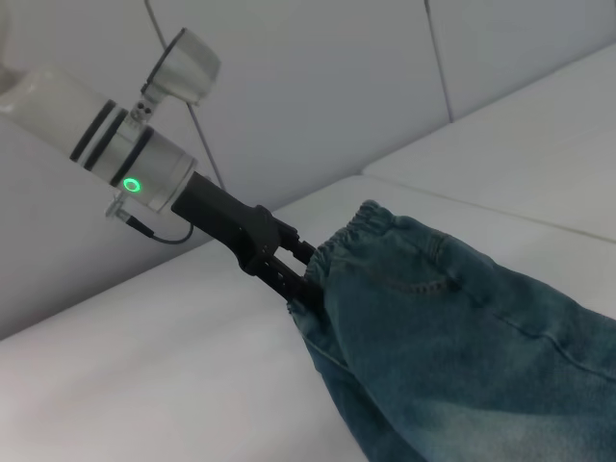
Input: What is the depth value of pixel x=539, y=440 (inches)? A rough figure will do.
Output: 13 inches.
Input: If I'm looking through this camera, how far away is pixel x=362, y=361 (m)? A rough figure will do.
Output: 0.45 metres.
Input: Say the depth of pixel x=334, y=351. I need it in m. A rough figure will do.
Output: 0.48 metres.
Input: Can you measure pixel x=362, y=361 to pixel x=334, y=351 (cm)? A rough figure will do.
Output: 3 centimetres.
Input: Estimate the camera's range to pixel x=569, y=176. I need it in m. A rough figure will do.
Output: 0.65 metres.
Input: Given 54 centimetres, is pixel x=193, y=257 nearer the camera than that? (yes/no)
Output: No.
